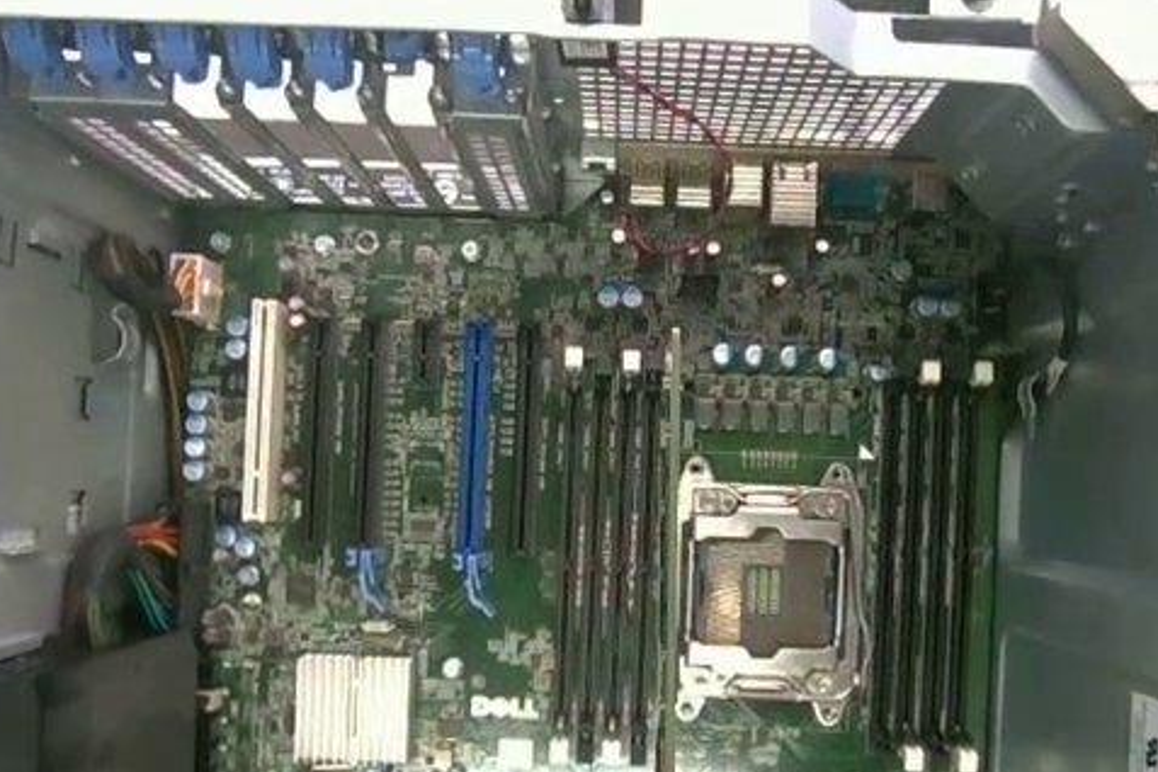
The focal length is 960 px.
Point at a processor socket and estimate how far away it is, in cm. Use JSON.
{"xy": [775, 625], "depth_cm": 37.6}
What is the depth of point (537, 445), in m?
0.38
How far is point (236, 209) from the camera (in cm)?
38.1
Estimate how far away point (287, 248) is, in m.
0.38
